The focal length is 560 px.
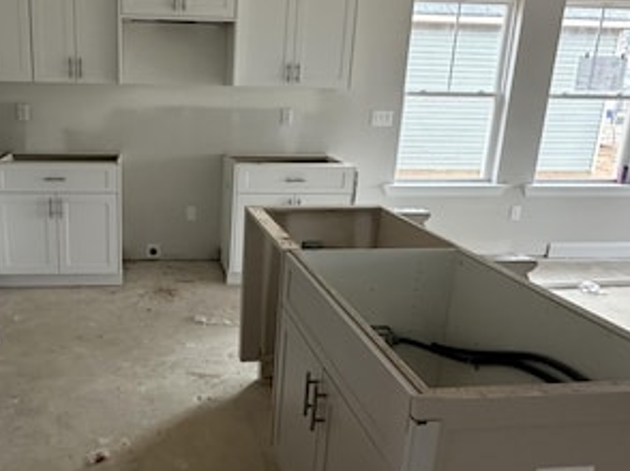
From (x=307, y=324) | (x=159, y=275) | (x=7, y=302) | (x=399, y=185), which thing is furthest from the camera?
(x=399, y=185)

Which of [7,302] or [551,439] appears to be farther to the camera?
[7,302]

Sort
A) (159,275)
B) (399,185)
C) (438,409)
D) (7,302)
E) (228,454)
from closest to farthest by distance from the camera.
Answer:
(438,409)
(228,454)
(7,302)
(159,275)
(399,185)

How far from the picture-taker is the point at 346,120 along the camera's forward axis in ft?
15.0

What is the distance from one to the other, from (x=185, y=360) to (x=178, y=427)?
1.90 ft

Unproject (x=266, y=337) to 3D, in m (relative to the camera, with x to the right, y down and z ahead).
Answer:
(-0.26, 0.48, 2.71)

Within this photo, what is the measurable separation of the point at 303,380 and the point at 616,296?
11.7ft

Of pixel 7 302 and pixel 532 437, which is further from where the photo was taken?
pixel 7 302

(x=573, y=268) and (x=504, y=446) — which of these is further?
(x=573, y=268)

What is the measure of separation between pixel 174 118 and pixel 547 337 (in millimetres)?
3228

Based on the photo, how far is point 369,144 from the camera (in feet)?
15.3

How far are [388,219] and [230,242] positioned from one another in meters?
1.71

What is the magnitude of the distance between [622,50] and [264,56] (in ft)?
10.0

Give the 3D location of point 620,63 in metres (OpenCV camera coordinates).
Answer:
(2.36, -1.41, 5.23)

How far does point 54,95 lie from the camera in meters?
3.81

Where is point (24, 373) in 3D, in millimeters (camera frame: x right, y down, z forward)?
(-1442, 691, 2554)

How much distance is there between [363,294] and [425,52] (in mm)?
3186

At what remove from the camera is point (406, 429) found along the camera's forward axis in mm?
1087

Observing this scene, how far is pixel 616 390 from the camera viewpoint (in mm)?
1167

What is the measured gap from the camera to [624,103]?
5.32 m

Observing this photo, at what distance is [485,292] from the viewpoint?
1.92 metres

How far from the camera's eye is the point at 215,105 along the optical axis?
13.9 feet

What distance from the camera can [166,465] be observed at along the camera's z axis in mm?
2105
